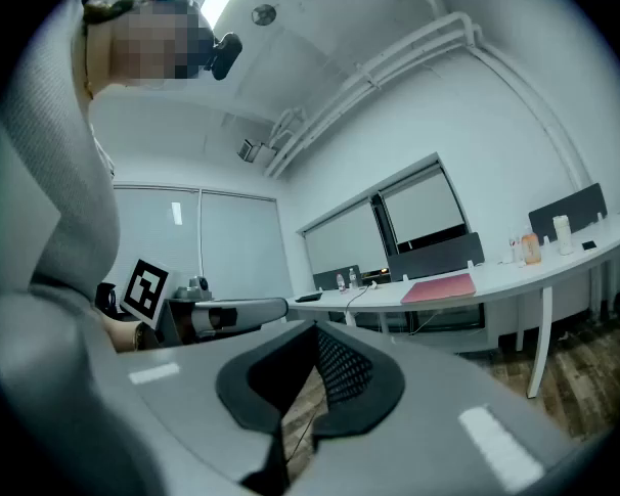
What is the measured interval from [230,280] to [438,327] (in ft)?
7.94

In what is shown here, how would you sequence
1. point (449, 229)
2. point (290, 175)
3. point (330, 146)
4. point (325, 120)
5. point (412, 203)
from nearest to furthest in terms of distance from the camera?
point (449, 229), point (412, 203), point (325, 120), point (330, 146), point (290, 175)

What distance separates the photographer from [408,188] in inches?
52.96

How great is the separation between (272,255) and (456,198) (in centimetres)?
222.3

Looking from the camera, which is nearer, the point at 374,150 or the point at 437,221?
the point at 437,221

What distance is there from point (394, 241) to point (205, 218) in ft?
7.29

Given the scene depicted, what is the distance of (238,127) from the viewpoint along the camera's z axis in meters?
2.30

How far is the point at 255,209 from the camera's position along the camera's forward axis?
2.16 meters

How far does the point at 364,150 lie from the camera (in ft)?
4.93

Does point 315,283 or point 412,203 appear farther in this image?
point 315,283

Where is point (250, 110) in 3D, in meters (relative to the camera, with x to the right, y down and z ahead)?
(-1.042, -2.312, 2.006)

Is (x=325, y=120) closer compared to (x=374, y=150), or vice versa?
(x=374, y=150)

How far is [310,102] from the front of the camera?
169.1cm

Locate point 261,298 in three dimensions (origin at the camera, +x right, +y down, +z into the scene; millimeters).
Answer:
(-617, 635, 1867)

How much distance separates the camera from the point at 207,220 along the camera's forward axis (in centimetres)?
170.6

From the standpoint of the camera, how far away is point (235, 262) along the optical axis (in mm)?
1803

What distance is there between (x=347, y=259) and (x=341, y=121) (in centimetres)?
189.1

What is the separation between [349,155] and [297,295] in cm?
198.2

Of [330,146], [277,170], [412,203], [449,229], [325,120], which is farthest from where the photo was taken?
[277,170]

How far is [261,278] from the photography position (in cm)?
194.6

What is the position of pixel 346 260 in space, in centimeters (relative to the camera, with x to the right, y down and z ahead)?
(46.5, 15.8, 193.2)

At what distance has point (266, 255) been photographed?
208.4 centimetres

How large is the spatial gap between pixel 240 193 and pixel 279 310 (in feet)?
7.44
